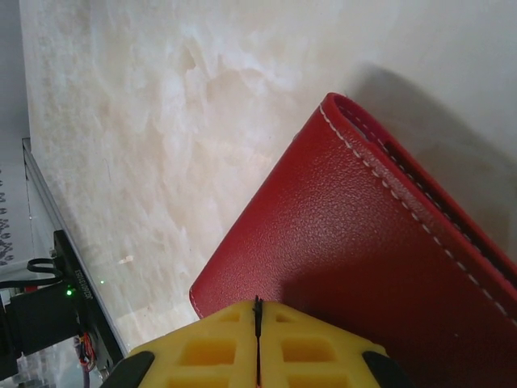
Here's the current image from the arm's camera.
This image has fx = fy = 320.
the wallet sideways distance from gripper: 2.1 centimeters right
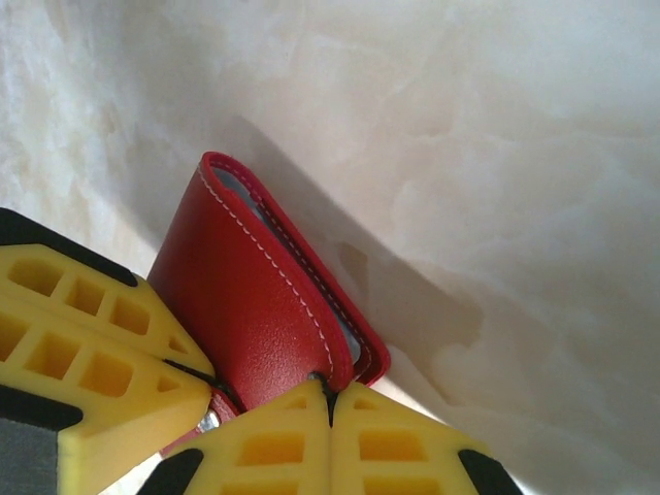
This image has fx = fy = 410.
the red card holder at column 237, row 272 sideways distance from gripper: 2.4 centimeters left
